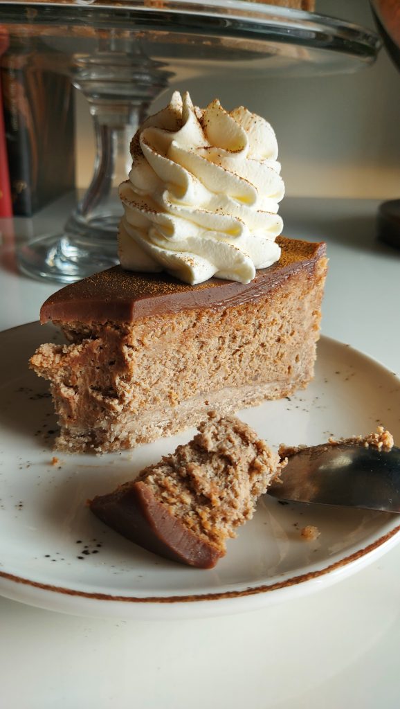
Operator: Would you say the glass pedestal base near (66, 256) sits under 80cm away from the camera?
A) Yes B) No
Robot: A) Yes
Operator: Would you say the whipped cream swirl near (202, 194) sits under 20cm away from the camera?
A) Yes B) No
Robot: B) No
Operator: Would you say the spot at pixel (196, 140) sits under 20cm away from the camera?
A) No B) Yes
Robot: A) No
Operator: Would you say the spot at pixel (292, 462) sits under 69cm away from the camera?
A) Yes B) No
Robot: A) Yes
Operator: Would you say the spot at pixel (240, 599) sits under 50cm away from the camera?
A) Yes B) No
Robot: A) Yes
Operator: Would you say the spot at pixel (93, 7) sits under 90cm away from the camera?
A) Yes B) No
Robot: A) Yes
